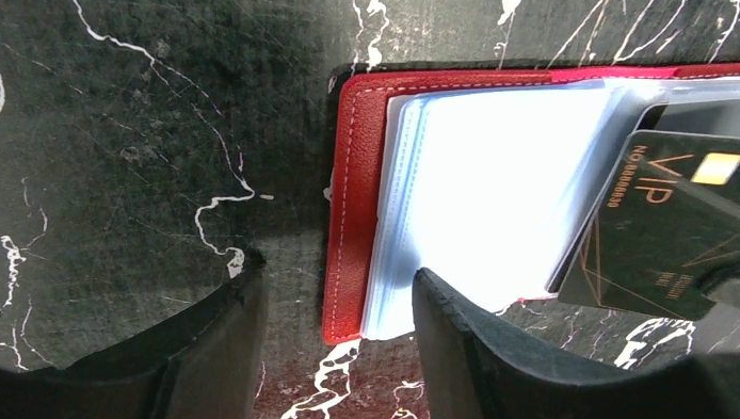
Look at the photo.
Where along the depth axis is the point at x=530, y=251, counting from the camera in m? Answer: 0.168 m
Between the point at x=106, y=258 and the point at x=478, y=417, what's the distance in m? Answer: 0.107 m
Determine the distance from the point at x=465, y=220 to the point at x=620, y=76. Report lengths in m. Answer: 0.059 m
